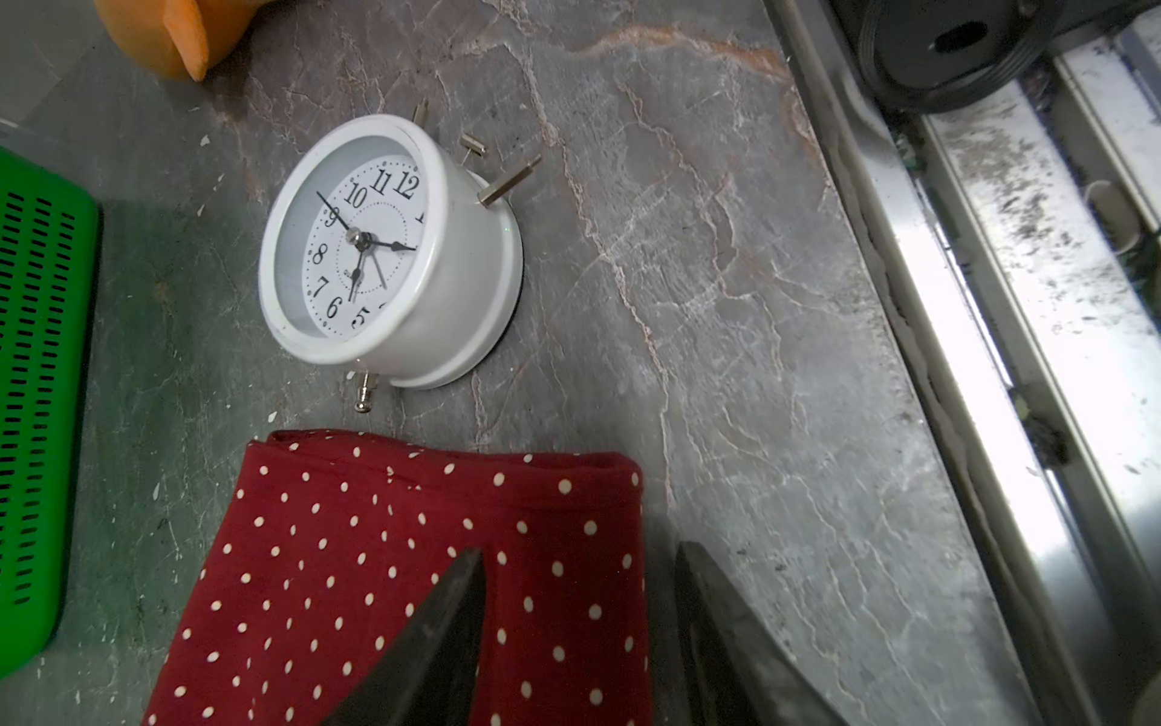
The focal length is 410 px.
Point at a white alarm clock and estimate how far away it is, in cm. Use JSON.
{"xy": [393, 255], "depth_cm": 13.9}
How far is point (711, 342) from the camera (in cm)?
13.2
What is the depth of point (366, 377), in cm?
14.3
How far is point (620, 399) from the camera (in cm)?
14.1
